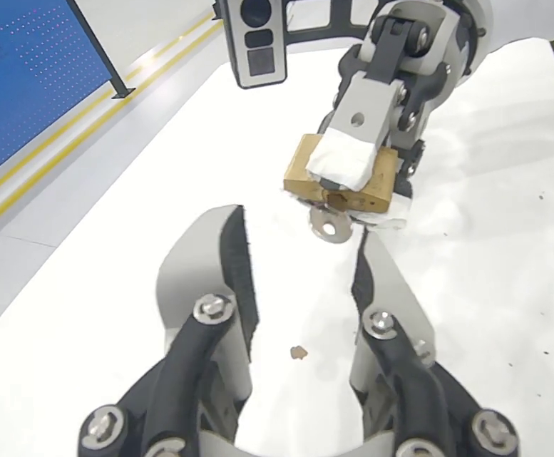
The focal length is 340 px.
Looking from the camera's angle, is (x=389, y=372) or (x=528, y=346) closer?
(x=389, y=372)

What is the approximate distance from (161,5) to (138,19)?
27.5 cm

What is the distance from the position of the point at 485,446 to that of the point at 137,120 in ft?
7.934

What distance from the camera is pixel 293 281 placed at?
0.315 meters

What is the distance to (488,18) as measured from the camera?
19.9 centimetres

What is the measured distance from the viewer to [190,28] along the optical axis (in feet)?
9.866

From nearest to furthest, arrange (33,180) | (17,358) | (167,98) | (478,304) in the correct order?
(478,304)
(17,358)
(33,180)
(167,98)

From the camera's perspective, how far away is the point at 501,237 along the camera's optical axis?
28.2cm

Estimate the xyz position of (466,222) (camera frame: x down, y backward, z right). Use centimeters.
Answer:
(-0.6, -30.4, 17.7)

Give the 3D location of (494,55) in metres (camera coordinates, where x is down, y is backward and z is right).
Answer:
(-0.259, -0.479, 0.324)

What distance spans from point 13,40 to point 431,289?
243.5 cm

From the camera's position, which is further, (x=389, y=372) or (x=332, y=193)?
(x=332, y=193)

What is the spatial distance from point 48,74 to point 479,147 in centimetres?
242.2

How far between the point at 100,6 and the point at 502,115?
2.672 metres

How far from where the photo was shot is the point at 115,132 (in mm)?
2141

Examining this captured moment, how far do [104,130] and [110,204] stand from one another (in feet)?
6.545

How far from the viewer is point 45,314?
1.217 ft

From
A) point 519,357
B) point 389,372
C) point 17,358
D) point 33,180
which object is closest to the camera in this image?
point 389,372

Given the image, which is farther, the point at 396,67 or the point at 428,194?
the point at 428,194

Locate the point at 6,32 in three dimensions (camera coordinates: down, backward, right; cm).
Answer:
(-102.5, -180.8, -141.8)

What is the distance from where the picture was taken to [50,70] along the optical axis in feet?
6.712

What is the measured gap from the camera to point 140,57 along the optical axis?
2637 mm

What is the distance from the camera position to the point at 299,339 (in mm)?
274
